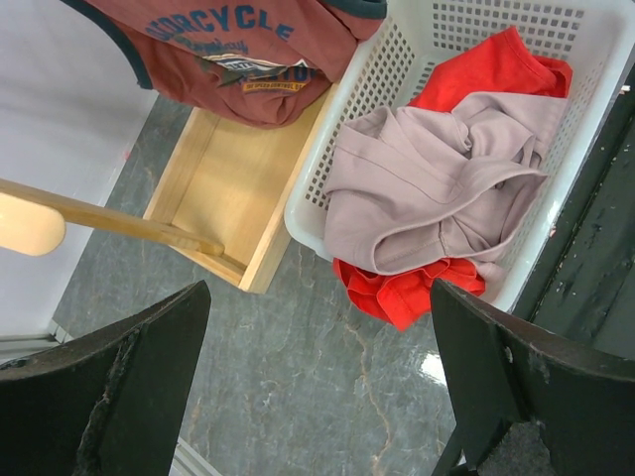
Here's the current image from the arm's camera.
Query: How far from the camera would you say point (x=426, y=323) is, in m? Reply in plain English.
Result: The camera sees point (x=426, y=323) at a depth of 0.482 m.
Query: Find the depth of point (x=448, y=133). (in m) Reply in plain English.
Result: In this image, the depth of point (x=448, y=133) is roughly 0.412 m.
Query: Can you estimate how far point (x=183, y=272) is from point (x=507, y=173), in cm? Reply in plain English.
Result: The direct distance between point (x=507, y=173) and point (x=183, y=272) works out to 50.3 cm.
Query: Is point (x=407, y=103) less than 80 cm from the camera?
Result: yes
